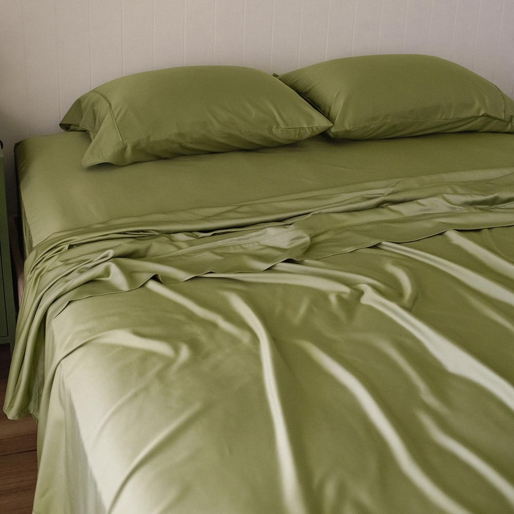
the green pillow seen at (190, 115) max extent	2.3ft.
depth of the green pillow seen at (190, 115)	8.5ft.
